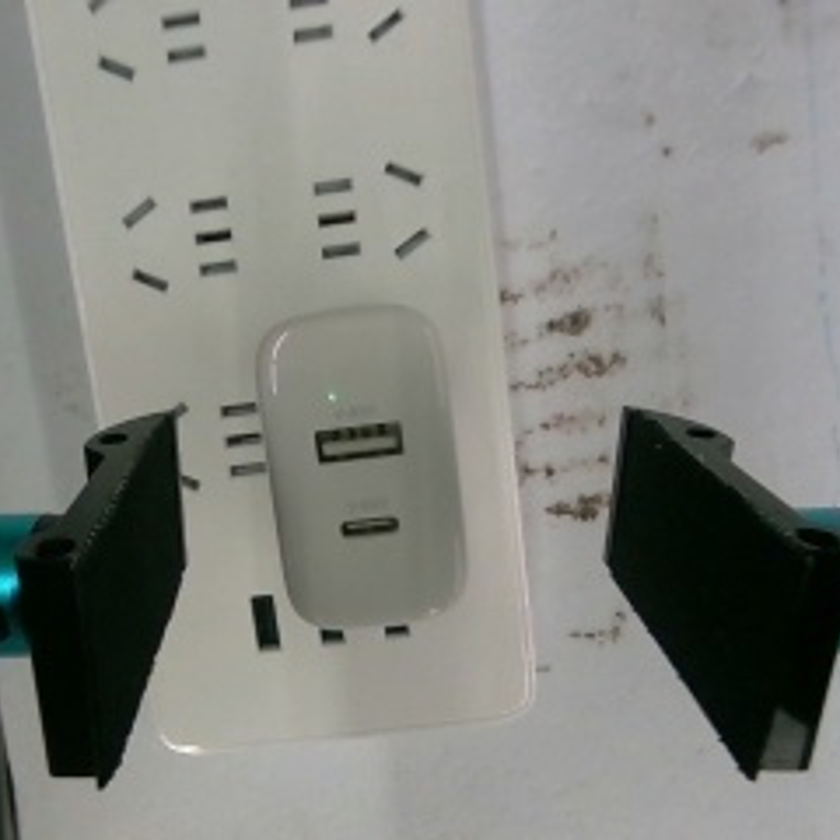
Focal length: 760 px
Q: At a 6 cm opening, is the white plastic USB charger block located at (x=351, y=376) too wide for the gripper fingers? Write 1 for yes and 0 for no.
A: 0
Q: i want the white plastic USB charger block located at (x=351, y=376) where the white power strip located at (x=264, y=124) is. how far left/right, up/down and forward/back in camera terms? Round it.
A: left by 2 cm, up by 5 cm, back by 0 cm
